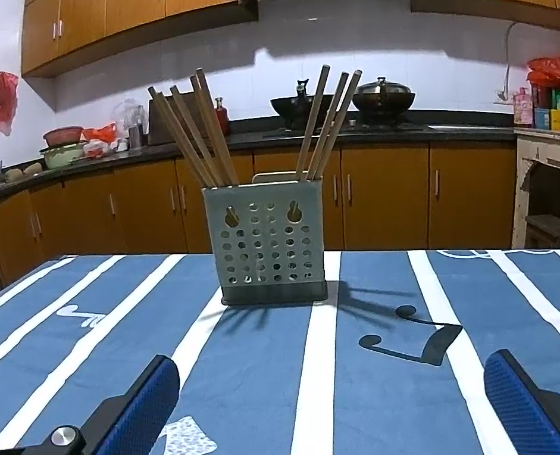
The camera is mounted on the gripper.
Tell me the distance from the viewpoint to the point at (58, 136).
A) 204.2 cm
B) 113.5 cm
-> A
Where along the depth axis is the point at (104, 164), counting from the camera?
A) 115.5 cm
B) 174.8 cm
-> B
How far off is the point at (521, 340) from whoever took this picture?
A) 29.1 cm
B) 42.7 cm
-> A
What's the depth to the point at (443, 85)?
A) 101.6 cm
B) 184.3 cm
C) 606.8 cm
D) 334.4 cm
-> B
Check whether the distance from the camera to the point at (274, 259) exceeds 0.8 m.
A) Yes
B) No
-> B
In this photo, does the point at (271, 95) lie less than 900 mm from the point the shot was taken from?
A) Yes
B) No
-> B
